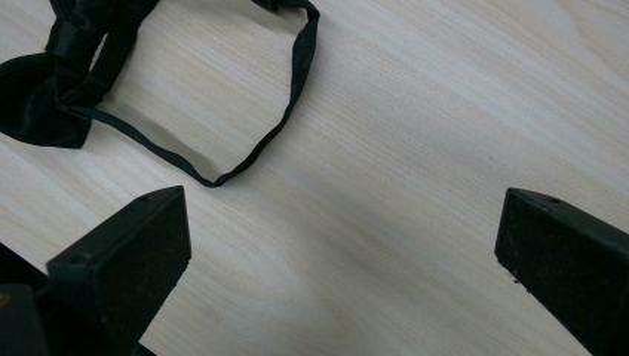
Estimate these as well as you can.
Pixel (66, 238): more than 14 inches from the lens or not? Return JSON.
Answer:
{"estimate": false}
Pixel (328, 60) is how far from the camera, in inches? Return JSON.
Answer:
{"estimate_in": 6.4}
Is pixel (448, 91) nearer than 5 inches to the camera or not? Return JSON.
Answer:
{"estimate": false}
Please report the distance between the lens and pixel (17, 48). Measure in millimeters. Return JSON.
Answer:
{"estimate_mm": 174}
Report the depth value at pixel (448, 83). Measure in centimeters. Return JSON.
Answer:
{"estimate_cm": 15.7}
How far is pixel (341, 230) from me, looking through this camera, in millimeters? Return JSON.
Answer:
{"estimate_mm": 157}
